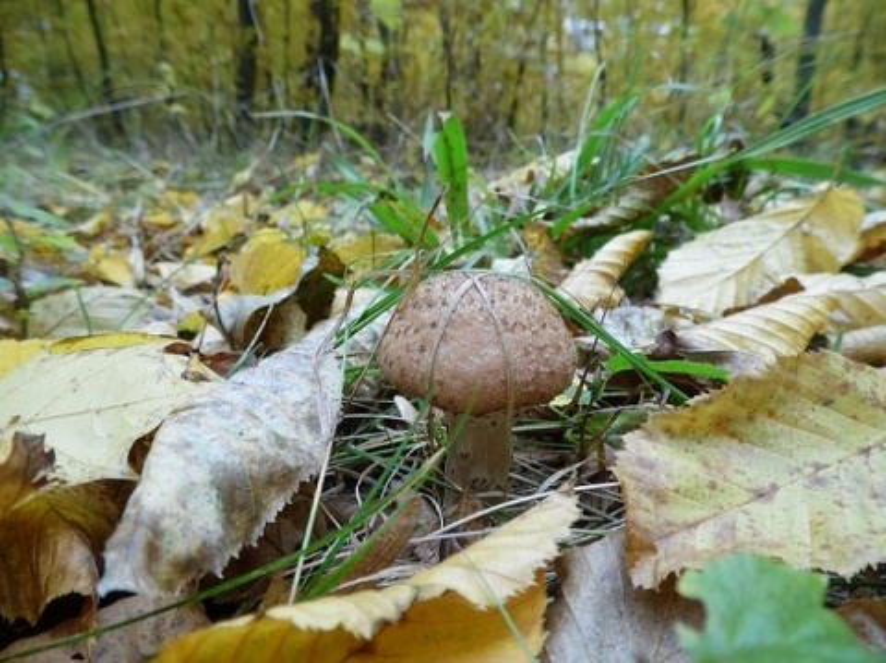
Input: For a 0.08 m opening, is the mushroom located at 478,362 narrow enough? Write 1 for yes and 0 for no.
Output: 1
Input: Distance from camera: which is greater, the large yellow leaf located at 763,252 or the mushroom located at 478,362?
Output: large yellow leaf
Input: Kindly provide the distance between the mushroom located at 478,362 and the green foliage located at 453,172. (in meters)
Output: 0.164
Input: checking depth order, the green foliage located at 453,172 or the brown dry leaf located at 226,470 nearer the camera?
Output: brown dry leaf
